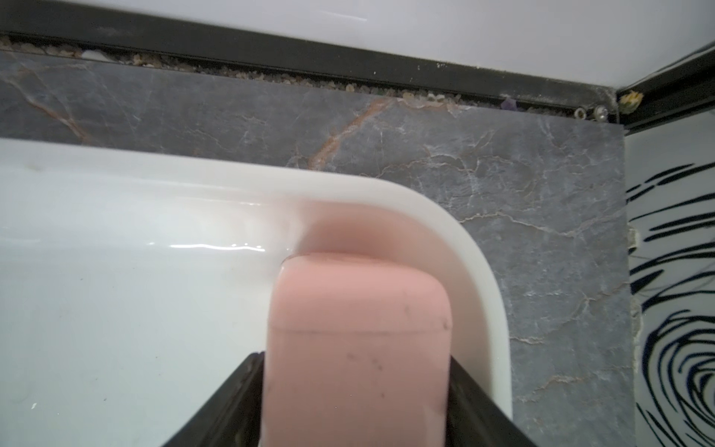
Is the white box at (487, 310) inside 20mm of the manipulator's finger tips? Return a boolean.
False
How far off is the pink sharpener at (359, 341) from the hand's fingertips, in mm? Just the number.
38
